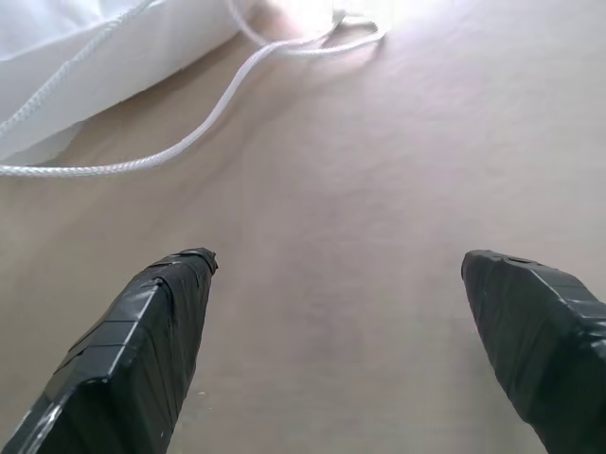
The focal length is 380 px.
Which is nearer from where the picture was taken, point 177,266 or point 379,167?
point 177,266

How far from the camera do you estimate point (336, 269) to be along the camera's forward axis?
0.13m

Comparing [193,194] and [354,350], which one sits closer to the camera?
[354,350]

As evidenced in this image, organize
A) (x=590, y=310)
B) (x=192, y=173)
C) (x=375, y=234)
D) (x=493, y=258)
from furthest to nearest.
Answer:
(x=192, y=173)
(x=375, y=234)
(x=493, y=258)
(x=590, y=310)

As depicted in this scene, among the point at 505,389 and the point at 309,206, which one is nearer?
the point at 505,389

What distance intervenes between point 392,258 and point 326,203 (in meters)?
0.04

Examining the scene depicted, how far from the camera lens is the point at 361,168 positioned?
162mm

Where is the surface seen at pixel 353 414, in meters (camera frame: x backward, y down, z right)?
(-0.100, 0.050, 0.015)

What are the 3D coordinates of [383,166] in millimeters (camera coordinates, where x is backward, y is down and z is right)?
(-160, -27, 36)

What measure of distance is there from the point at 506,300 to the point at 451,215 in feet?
0.20

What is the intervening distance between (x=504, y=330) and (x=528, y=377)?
0.45 inches

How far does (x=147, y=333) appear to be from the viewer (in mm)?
63

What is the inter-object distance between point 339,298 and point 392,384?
0.107 feet

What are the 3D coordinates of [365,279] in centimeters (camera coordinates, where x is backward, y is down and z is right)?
(-12.8, 1.7, 2.3)

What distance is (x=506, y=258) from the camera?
0.269 ft

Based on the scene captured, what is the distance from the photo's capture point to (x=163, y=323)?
0.224 ft

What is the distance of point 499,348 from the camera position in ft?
0.27

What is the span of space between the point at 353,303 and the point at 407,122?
9.4cm

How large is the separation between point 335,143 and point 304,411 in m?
0.12

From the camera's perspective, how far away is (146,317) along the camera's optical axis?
0.211 ft

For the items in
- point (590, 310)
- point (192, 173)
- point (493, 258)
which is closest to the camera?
point (590, 310)

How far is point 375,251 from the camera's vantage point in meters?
0.14

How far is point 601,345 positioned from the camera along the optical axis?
5.7 centimetres
